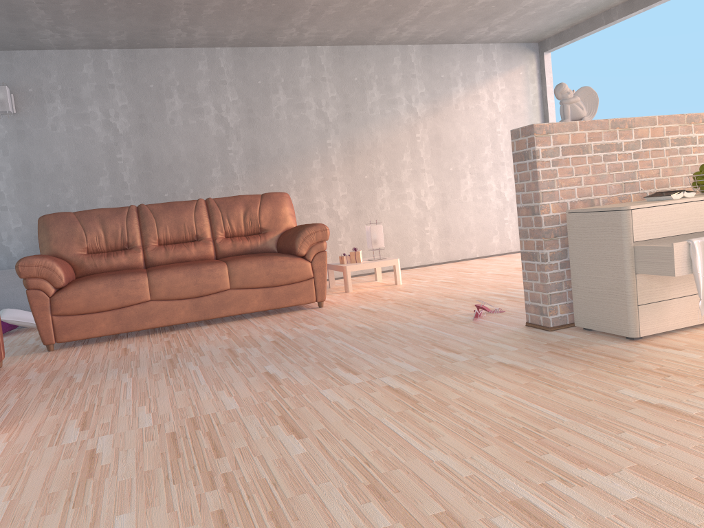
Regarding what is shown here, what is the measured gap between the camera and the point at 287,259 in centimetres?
462

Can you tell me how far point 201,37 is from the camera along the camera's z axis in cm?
568

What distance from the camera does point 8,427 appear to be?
98.1 inches

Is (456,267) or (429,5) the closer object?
(429,5)

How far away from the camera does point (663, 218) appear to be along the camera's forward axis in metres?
2.77

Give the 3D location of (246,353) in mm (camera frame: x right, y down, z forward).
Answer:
(-590, 497, 3406)

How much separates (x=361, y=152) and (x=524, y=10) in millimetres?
2130

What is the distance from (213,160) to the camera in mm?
6096

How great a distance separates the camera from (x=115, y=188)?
5804 millimetres

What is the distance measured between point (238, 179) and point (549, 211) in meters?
3.81

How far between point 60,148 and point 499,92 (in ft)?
15.7

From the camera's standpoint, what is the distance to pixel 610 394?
2.10 m

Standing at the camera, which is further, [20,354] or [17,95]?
[17,95]

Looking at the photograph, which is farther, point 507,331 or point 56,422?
point 507,331

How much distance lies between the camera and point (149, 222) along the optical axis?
195 inches

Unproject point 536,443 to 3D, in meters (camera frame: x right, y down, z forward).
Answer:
(0.54, 0.52, 1.77)

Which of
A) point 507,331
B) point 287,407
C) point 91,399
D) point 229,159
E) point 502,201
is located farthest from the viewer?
point 502,201

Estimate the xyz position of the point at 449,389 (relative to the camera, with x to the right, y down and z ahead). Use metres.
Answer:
(0.38, 0.49, 2.36)

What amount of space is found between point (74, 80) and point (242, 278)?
2771 millimetres

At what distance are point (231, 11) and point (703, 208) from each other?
12.8 ft

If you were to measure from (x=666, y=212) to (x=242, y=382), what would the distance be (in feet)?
6.82

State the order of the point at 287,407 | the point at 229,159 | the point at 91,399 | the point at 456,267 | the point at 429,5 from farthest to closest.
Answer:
the point at 456,267 > the point at 229,159 > the point at 429,5 > the point at 91,399 > the point at 287,407

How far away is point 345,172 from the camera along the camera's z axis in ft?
21.5
